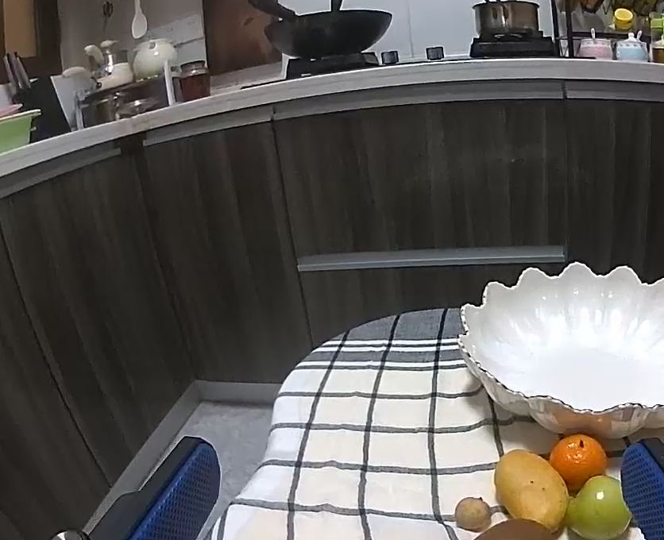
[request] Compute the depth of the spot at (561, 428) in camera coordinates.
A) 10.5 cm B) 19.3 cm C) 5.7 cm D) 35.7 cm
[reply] D)
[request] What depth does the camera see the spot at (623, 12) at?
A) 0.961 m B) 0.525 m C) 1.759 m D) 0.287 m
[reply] A)
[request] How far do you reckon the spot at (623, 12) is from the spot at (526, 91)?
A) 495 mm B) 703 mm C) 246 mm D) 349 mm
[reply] A)
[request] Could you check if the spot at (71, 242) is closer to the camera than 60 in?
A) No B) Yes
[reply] B)
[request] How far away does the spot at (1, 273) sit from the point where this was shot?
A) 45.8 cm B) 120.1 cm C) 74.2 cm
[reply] C)
